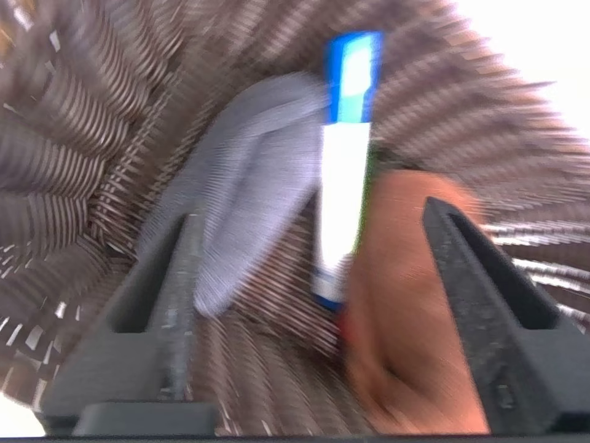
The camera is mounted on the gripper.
Question: How far off is pixel <64, 400> from whoever took this picture? Answer in a sentence.
Answer: Pixel <64, 400> has a depth from the camera of 6.5 cm.

Question: Which sits in front relative to the camera, pixel <70, 53> or pixel <221, 227>? Answer in a sentence.
Answer: Of pixel <70, 53> and pixel <221, 227>, nearest the camera position is pixel <70, 53>.

Question: In terms of depth, which comes first from the camera: pixel <554, 233> or pixel <39, 82>? Answer in a sentence.
Answer: Depth-wise, of pixel <554, 233> and pixel <39, 82>, the nearer is pixel <39, 82>.

Question: Could you check if pixel <443, 389> is closer to the camera than 12 cm? (Y/N)
Answer: N

Question: How much is the distance from pixel <64, 400> to pixel <302, 333>? Answer in a sentence.
Answer: The actual distance between pixel <64, 400> and pixel <302, 333> is close to 19.2 cm.

Question: Roughly how far is pixel <70, 53> from pixel <221, 227> in the actual scene? Answer in a sentence.
Answer: As the crow flies, pixel <70, 53> to pixel <221, 227> is 9.5 cm.

